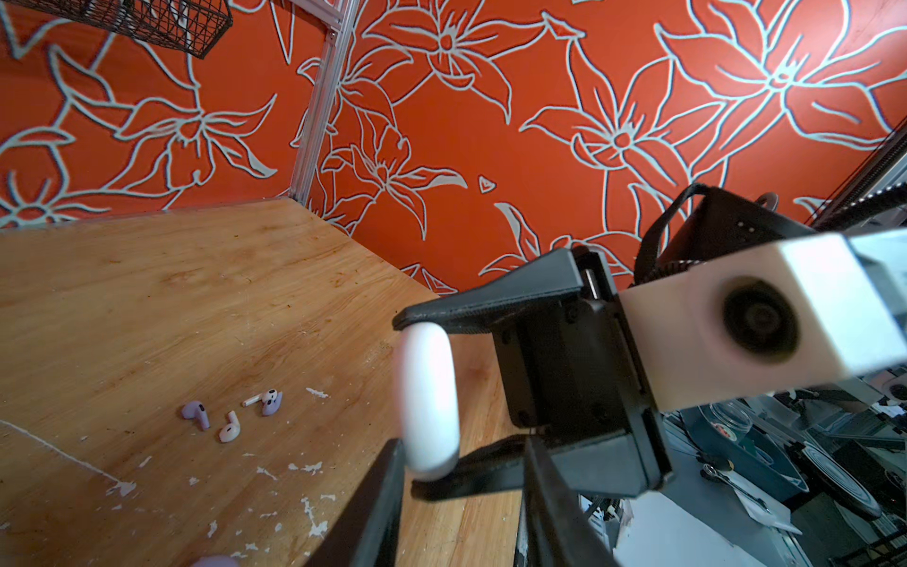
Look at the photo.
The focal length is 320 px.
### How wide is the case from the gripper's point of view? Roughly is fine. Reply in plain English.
Roughly 19 mm.

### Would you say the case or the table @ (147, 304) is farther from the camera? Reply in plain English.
the table

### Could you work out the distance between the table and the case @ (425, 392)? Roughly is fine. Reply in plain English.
Roughly 489 mm in a straight line.

